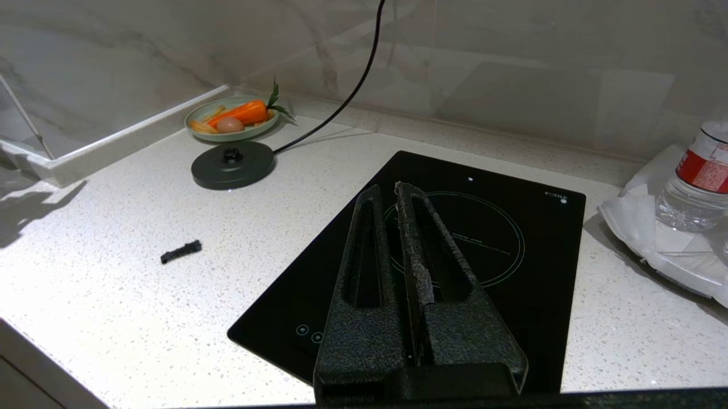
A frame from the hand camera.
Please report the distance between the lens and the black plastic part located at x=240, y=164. 60.0 cm.
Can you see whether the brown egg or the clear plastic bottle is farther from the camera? The brown egg.
